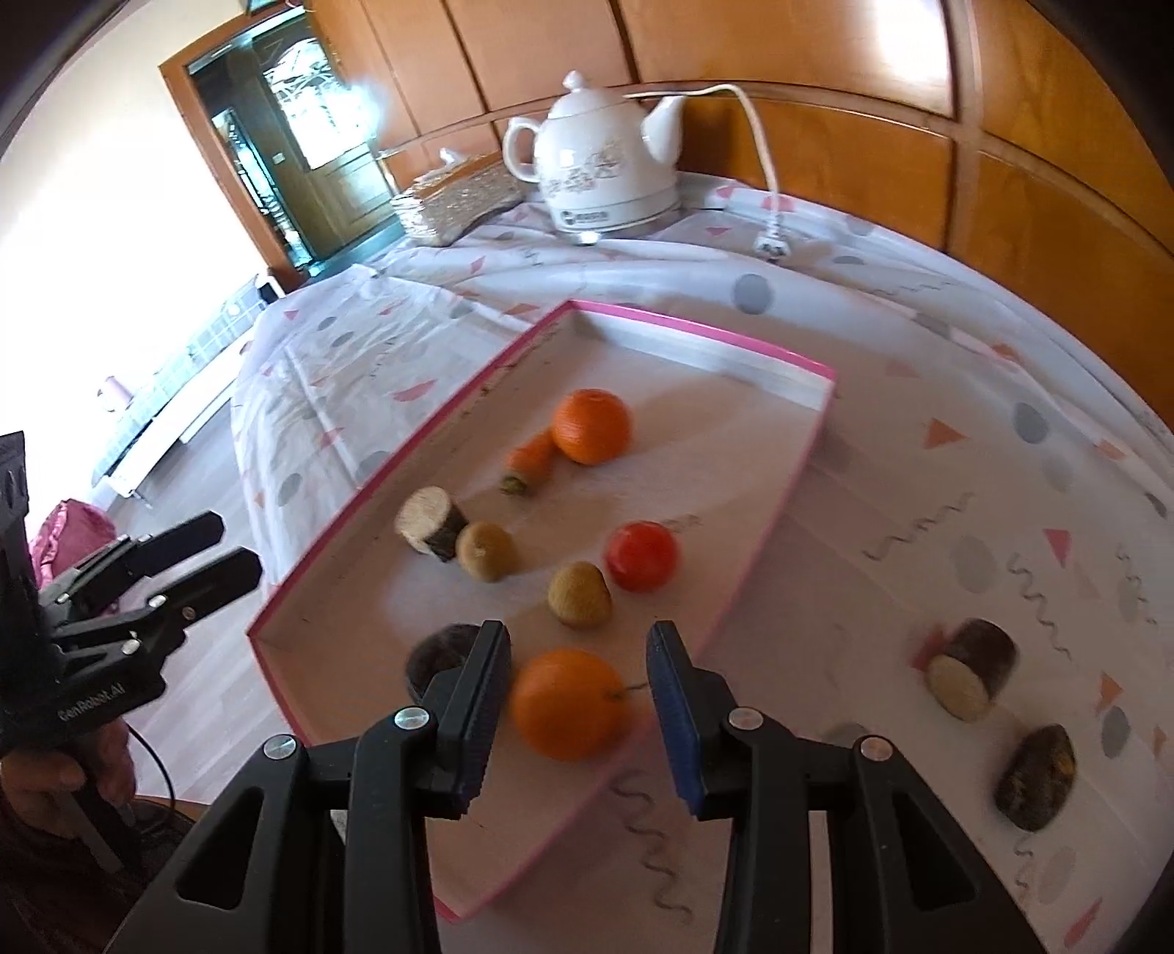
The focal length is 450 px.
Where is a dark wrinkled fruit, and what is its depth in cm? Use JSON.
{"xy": [446, 650], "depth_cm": 17.2}
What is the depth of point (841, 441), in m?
0.215
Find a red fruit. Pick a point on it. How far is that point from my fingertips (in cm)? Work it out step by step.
Where the fingertips would meet: pixel (582, 636), depth: about 12.9 cm
Red fruit: pixel (642, 551), depth: about 17.9 cm
Ahead = object depth - fingertip depth = 17.9 - 12.9 = 5.0 cm
Right of the fingertips: about 2.4 cm
Down from the fingertips: about -2.1 cm
Distance = sqrt(ahead^2 + right^2 + down^2) = sqrt(5.0^2 + 2.4^2 + (-2.1)^2) = 5.9 cm
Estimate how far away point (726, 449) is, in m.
0.223
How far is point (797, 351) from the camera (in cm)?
25.9
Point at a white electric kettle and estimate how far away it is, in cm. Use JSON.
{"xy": [605, 160], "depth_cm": 33.9}
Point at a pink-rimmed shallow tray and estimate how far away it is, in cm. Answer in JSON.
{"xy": [727, 412], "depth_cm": 23.6}
